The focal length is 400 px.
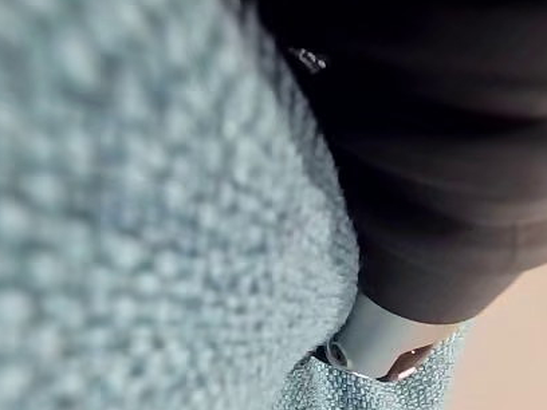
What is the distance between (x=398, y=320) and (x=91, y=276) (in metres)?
0.065

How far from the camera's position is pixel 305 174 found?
0.081 m

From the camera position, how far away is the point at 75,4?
0.050m

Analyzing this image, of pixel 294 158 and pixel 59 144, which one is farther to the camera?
pixel 294 158

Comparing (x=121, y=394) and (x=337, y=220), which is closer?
(x=121, y=394)

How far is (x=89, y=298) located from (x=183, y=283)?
0.048ft

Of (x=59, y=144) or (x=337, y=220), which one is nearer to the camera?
(x=59, y=144)

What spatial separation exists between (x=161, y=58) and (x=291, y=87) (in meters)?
0.028

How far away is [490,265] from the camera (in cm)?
7.6

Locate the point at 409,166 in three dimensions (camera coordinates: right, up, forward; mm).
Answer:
(22, 6, 68)

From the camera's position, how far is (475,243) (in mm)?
74

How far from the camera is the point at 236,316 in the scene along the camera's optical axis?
7.7 centimetres

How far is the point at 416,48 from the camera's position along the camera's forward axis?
0.065m

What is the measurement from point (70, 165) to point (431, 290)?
0.232 feet

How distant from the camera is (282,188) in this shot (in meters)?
0.074

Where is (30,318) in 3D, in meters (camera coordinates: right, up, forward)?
(-0.032, -0.015, 0.053)

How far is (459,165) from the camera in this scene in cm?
6.2

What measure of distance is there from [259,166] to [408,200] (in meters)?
0.029

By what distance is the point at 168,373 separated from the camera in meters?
0.069

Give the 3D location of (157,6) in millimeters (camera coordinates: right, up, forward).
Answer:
(-14, 24, 53)

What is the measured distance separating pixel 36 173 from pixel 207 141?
23 millimetres
